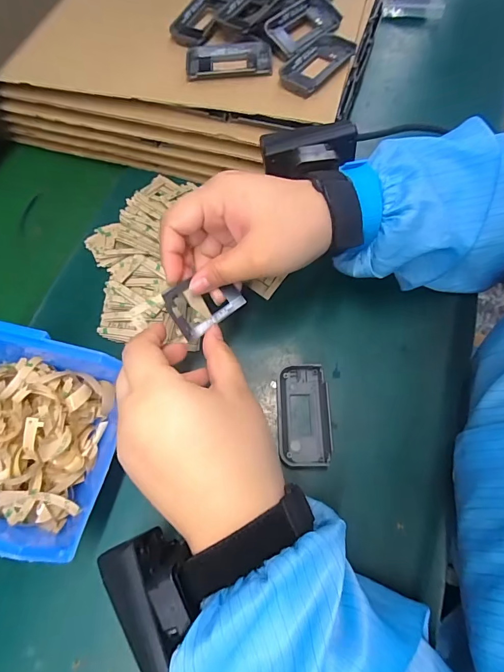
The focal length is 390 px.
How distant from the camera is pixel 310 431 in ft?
0.962

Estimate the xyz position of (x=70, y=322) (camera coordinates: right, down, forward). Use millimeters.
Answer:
(-162, -12, 350)

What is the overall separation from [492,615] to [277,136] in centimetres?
31.4

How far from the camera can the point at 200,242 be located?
0.971 feet

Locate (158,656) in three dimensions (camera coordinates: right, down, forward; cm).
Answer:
(-4.5, 15.4, 18.6)

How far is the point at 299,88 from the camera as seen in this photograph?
33.0 cm

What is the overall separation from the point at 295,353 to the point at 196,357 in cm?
8.2

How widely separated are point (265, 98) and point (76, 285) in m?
0.230

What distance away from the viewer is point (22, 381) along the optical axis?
0.282 metres

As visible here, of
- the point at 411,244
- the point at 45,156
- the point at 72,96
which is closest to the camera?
the point at 411,244

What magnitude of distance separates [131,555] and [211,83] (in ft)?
1.203

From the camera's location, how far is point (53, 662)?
237mm

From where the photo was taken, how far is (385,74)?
47.1 cm

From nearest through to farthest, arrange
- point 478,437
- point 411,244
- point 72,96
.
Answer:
point 478,437
point 411,244
point 72,96

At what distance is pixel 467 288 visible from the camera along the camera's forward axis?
1.083 feet

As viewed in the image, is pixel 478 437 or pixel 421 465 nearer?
pixel 478 437

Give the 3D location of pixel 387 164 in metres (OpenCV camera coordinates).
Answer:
(0.094, -0.118, 0.270)

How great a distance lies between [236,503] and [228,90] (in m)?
0.330

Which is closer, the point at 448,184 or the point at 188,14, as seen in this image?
the point at 448,184

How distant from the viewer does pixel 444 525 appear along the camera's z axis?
26.5 cm

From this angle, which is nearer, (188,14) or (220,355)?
(220,355)

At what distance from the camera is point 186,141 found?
0.358m

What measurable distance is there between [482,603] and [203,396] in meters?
0.176
